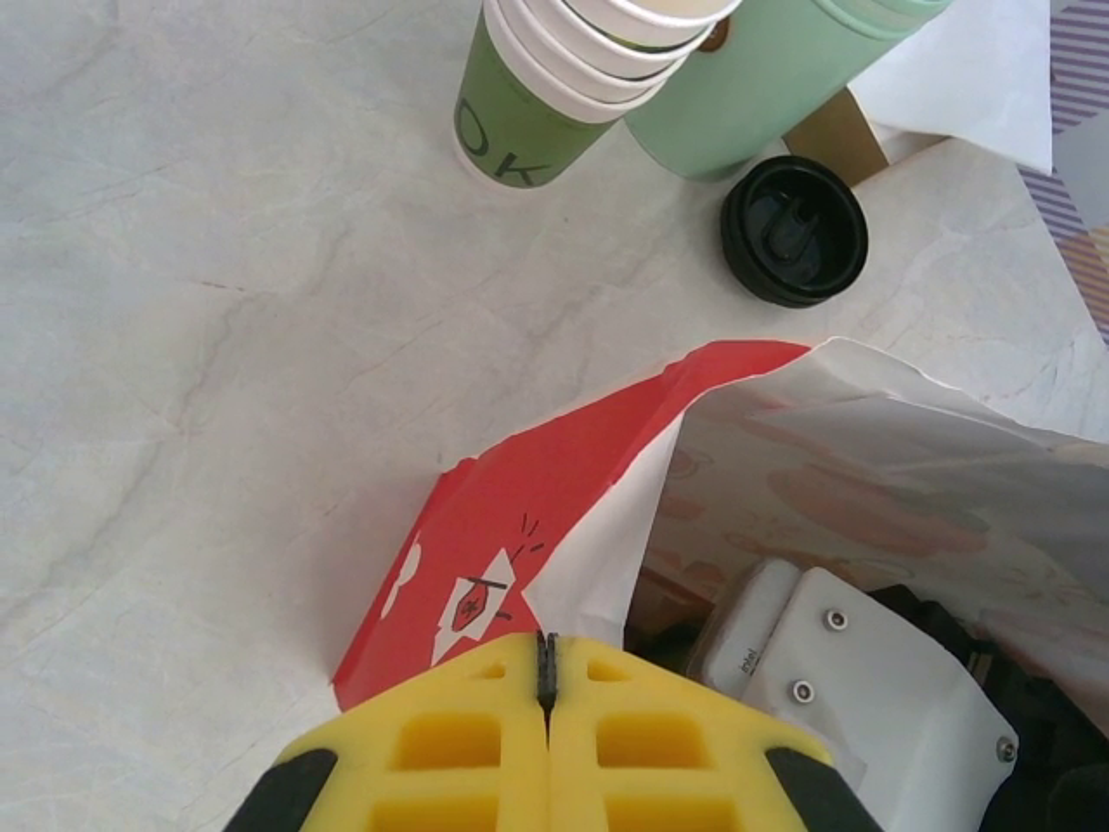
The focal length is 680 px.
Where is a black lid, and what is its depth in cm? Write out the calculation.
Pixel: (791, 217)
Edges: (740, 181), (846, 286)
Span in pixels = √((846 − 740)² + (286 − 181)²) = 149 px
True span ≈ 8.8 cm
Depth = focal length × true span / span in pixels = 680 × 8.8 / 149 = 40.2 cm
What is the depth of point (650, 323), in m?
0.392
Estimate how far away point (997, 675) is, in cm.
18.4
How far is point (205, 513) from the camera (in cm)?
29.1
